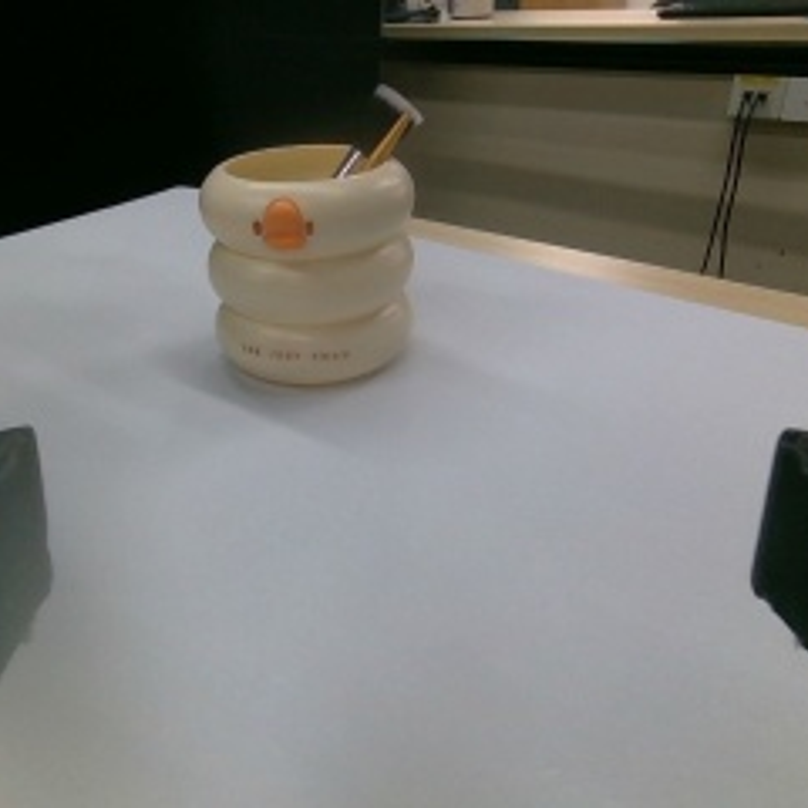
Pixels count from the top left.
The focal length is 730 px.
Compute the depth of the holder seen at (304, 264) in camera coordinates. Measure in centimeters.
32.5 centimeters

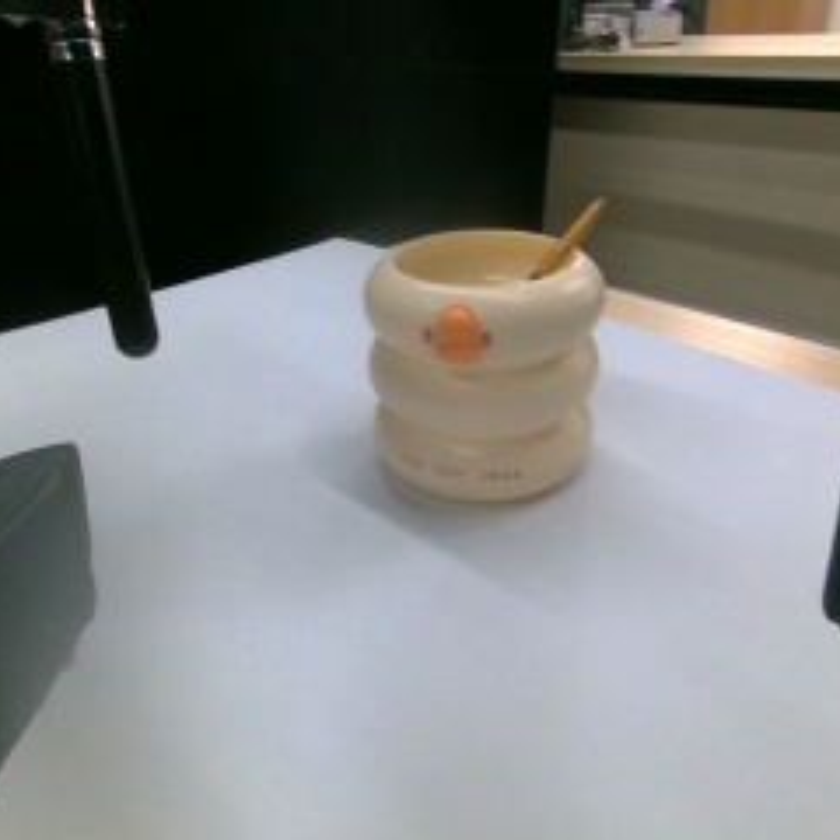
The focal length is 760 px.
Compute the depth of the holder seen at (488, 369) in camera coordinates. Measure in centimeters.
29.6 centimeters

